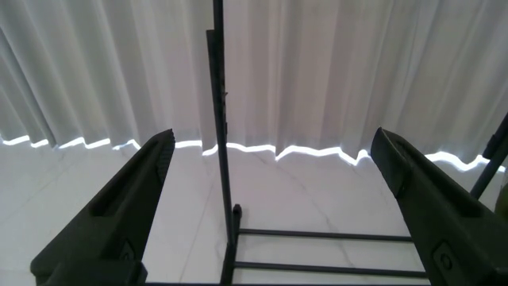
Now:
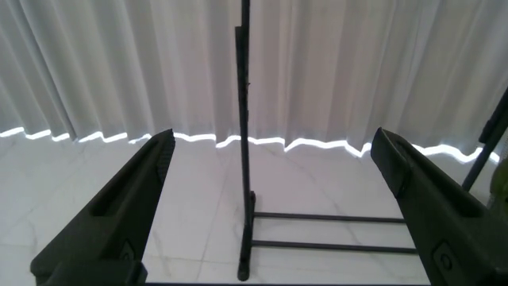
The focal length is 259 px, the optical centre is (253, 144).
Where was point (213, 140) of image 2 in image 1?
[200, 147]
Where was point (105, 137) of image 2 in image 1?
[87, 143]
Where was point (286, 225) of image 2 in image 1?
[273, 243]
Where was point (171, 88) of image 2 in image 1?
[155, 93]
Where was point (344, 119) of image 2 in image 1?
[338, 125]
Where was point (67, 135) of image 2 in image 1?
[46, 141]
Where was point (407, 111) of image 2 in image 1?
[405, 117]
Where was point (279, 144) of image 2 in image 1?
[269, 152]
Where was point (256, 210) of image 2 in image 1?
[242, 226]
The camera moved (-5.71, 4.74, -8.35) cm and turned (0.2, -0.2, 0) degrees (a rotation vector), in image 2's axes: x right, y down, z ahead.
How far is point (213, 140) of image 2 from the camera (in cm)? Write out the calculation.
Same point in image 1: (200, 147)
Lens distortion: small
With the camera's turn undone = (200, 147) rotated by (-0.2, 0.2, 0) degrees = (201, 148)
Disparity in x = 201 - 213 = -12 px
Pixels from centre = 201 - 253 = -52 px
Depth = (focal length * move right - pixels from centre * move ahead) / disparity = (259 * (-5.71) - (-52) * (-8.35)) / (-12) = (-1478.89 - 434.2) / (-12) = -1913.09 / (-12) = 159.4 cm
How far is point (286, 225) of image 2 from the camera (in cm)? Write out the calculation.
Same point in image 1: (273, 243)
Lens distortion: small
With the camera's turn undone = (273, 243) rotated by (-0.2, 0.2, 0) degrees = (274, 244)
Disparity in y = 244 - 225 = 19 px
Pixels from centre = 244 - 144 = 100 px
Depth = (focal length * move down - pixels from centre * move ahead) / disparity = (259 * 4.74 - 100 * (-8.35)) / 19 = (1227.66 - (-835)) / 19 = 2062.66 / 19 = 108.6 cm
